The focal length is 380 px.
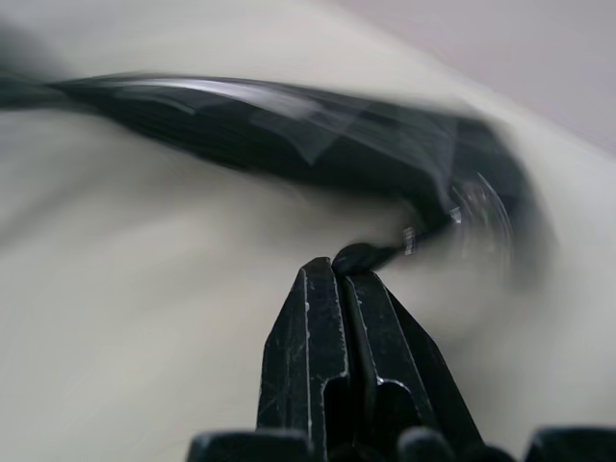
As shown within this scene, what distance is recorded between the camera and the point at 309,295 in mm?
73

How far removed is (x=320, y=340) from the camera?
2.49 inches

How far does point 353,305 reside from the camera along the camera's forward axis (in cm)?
7.2

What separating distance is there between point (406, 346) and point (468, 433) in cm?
1.5

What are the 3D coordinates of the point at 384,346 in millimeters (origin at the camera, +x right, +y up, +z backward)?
(13, -19, -63)

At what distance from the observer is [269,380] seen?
0.061 meters

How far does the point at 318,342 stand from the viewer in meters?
0.063

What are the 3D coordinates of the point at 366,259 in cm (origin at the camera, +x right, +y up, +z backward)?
(1.5, -0.7, -9.0)

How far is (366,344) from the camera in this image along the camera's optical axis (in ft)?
0.208

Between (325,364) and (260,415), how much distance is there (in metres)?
0.012

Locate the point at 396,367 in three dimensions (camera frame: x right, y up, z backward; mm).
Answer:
(15, -22, -60)

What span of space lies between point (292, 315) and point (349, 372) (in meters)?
0.016

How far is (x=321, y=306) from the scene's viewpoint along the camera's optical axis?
0.070m

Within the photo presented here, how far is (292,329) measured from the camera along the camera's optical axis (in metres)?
0.067

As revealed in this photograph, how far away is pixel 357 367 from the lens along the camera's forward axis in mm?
63
